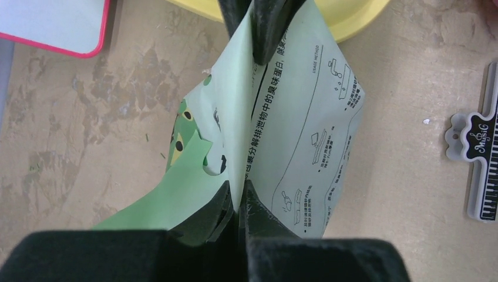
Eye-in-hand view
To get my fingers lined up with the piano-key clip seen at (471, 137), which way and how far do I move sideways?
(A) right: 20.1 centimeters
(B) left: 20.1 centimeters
(A)
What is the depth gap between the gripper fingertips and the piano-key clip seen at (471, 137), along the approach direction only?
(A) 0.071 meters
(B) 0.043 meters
(A)
